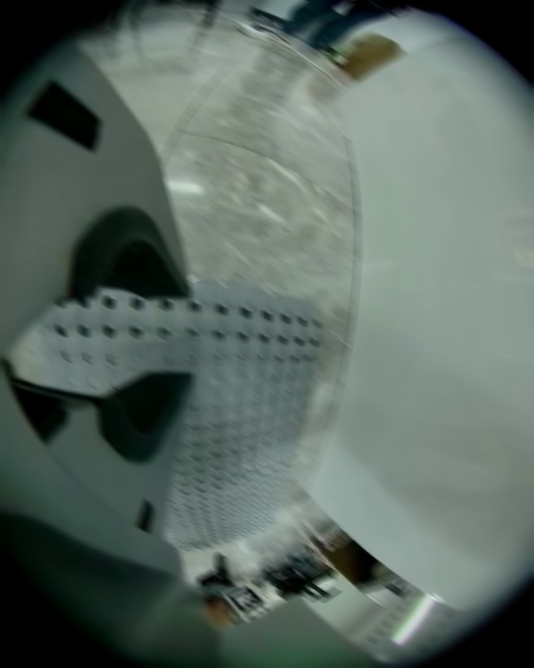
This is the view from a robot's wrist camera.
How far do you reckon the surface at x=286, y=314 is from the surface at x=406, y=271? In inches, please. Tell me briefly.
~8.2 in
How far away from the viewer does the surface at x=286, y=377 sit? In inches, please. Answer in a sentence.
The depth is 8.8 in.
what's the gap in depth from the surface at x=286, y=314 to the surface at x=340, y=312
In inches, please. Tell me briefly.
Close to 2.2 in.
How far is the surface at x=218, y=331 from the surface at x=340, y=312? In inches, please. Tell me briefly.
Close to 8.3 in.
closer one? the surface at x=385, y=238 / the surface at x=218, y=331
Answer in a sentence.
The surface at x=218, y=331 is in front.
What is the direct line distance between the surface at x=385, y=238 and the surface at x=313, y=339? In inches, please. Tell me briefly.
Best guess: 8.9 in.
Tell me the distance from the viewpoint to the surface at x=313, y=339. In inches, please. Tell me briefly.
Maybe 9.5 in.
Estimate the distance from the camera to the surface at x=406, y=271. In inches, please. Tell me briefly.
Maybe 7.5 in.
